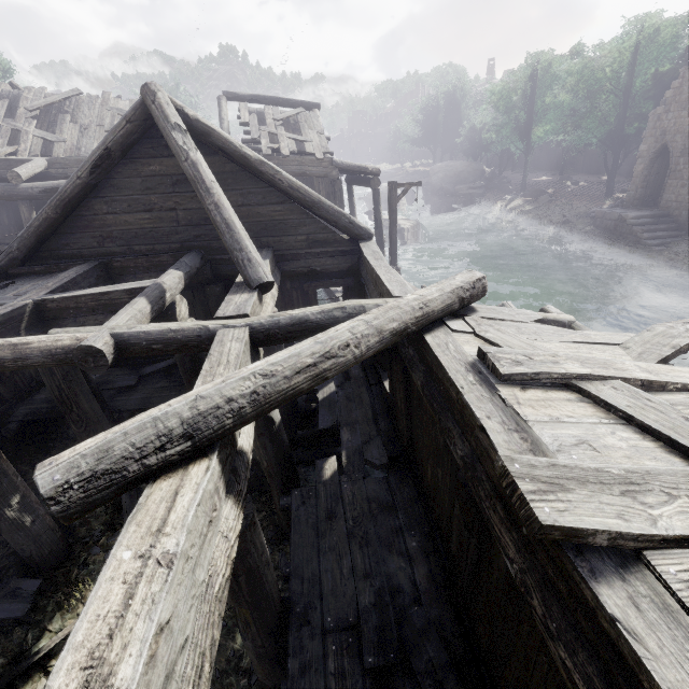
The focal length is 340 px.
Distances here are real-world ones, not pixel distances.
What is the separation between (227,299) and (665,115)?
30.9 meters

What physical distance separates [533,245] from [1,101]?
1212 inches

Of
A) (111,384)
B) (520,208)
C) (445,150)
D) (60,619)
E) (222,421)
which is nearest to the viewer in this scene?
(222,421)

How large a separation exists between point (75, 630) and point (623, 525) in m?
2.73

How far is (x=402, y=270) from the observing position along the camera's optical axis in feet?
78.7

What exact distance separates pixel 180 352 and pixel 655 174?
105 feet

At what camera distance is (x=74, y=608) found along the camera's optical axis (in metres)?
5.64

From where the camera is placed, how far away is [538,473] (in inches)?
78.7

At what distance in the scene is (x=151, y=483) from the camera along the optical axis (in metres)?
2.35

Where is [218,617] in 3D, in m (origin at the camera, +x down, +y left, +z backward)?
(1.68, 0.78, -2.13)

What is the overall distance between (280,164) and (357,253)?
9449mm

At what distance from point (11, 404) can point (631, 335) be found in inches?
495

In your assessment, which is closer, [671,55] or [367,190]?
[671,55]

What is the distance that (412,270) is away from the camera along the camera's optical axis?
23.9 m

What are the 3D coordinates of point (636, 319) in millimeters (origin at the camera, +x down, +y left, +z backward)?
(-1144, -13217, -15578)

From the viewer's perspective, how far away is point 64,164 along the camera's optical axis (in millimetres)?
13531

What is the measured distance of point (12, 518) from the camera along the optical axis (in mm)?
5352

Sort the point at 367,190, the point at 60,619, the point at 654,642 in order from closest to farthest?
the point at 654,642, the point at 60,619, the point at 367,190

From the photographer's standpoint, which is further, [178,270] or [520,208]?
[520,208]

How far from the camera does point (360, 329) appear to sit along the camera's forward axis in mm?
3416

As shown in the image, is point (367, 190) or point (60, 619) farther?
point (367, 190)

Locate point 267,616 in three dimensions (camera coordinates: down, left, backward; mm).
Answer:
(2933, 830, -3717)

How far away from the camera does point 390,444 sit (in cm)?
673
